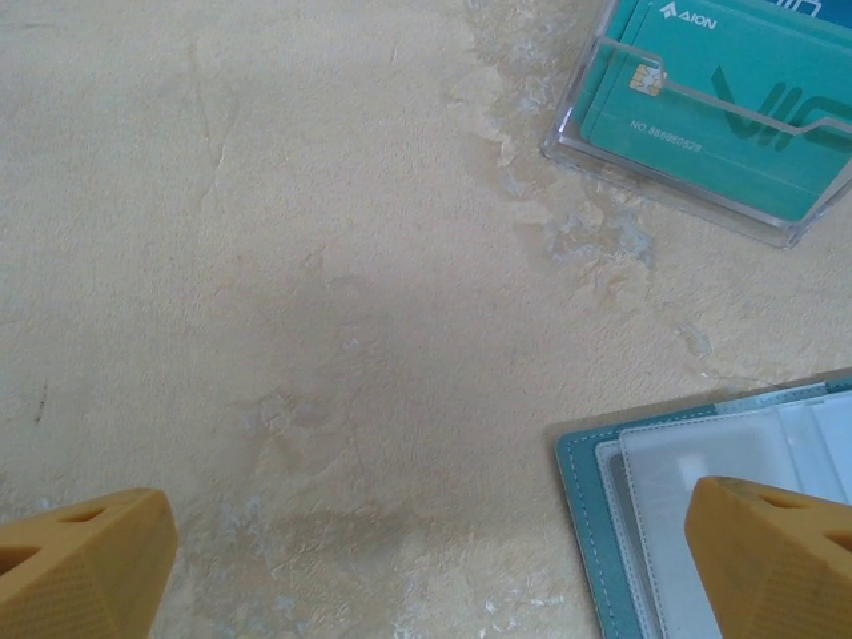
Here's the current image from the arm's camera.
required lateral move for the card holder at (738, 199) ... Right.
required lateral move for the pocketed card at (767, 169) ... Right.
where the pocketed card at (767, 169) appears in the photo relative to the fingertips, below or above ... Above.
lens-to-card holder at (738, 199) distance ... 0.20m.
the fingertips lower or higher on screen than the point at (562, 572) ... Higher.
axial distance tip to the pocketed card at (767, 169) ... 0.13m.
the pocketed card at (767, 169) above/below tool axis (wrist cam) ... 0.04m up.
